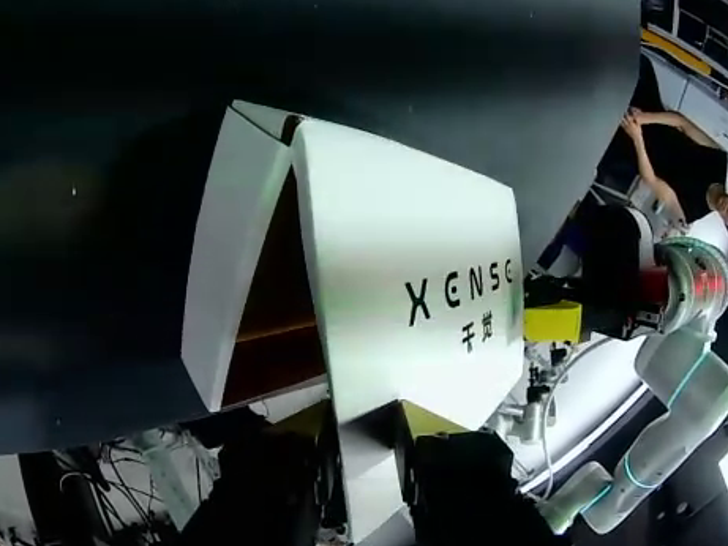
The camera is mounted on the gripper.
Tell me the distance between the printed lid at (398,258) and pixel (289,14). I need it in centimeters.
10.0 centimeters
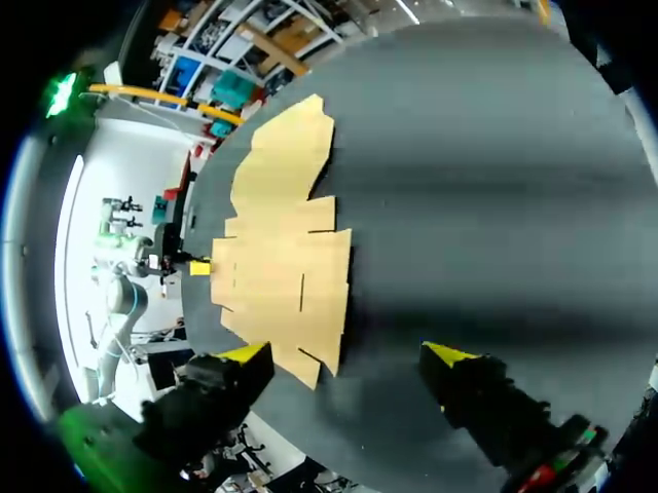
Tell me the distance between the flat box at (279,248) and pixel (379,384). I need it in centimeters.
21.0 centimeters
